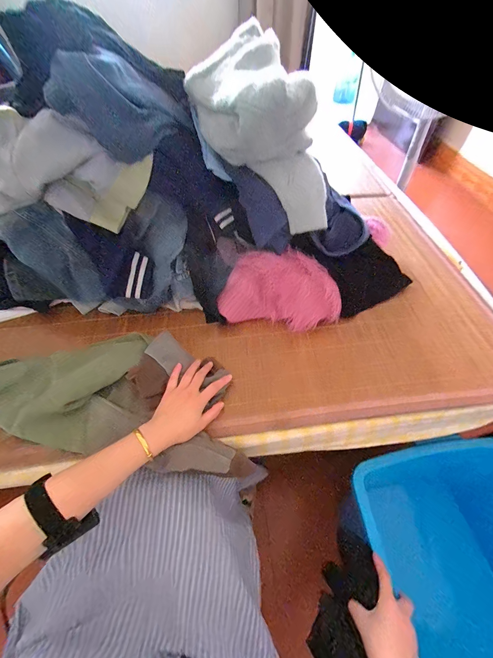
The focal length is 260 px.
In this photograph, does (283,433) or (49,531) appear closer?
(49,531)

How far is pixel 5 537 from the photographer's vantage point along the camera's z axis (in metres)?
0.296

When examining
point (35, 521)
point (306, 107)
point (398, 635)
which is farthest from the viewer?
point (306, 107)

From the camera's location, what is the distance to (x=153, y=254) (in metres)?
0.588

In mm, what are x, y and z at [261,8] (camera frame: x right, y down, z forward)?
(102, -2135, 1758)

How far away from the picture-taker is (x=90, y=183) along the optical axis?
48.7 cm

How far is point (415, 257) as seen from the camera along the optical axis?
68.9cm

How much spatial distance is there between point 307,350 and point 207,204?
1.298 feet

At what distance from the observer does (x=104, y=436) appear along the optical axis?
45.9cm

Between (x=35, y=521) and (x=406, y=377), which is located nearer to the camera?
(x=35, y=521)

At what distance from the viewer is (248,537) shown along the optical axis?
48.0 cm

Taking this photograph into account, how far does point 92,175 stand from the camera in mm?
485

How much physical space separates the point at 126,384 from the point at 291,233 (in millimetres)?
454

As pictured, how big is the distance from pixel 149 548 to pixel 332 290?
0.555 metres

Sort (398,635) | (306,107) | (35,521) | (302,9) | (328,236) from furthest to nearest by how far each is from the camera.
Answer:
(302,9) → (328,236) → (306,107) → (398,635) → (35,521)

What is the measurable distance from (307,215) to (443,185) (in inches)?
77.01

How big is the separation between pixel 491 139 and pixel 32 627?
2.657 meters

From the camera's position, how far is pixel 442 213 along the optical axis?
1.886m

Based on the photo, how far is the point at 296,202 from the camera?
21.88 inches

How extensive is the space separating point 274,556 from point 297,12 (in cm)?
284.2

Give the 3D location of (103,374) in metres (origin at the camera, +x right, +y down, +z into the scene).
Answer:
(-0.273, 0.087, 0.501)

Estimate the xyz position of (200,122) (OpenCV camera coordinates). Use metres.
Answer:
(-0.094, -0.423, 0.540)

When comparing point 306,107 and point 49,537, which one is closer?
point 49,537
